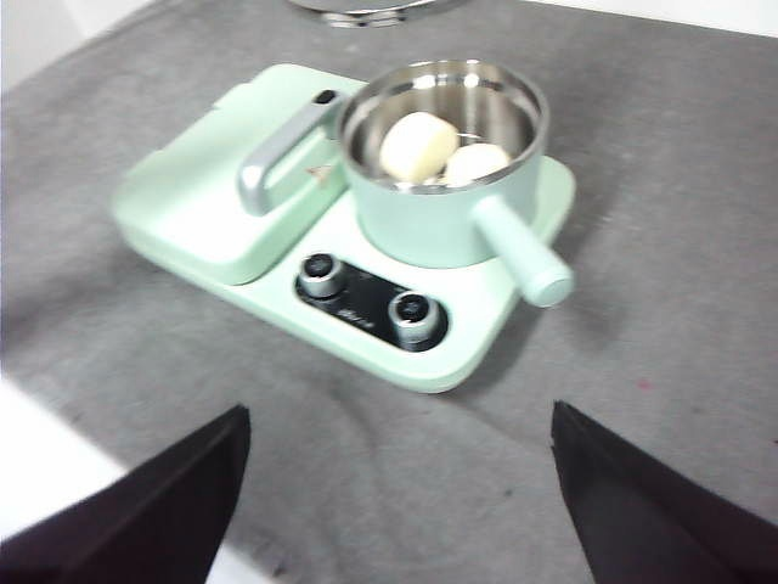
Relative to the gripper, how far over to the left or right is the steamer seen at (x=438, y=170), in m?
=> 0.031 m right
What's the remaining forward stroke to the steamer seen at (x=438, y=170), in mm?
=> 337 mm
